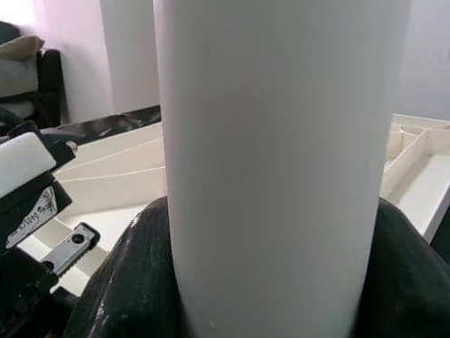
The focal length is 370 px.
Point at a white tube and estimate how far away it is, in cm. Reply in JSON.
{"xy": [280, 47], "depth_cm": 5.1}
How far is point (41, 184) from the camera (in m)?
0.117
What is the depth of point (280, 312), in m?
0.058
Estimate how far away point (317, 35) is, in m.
0.050
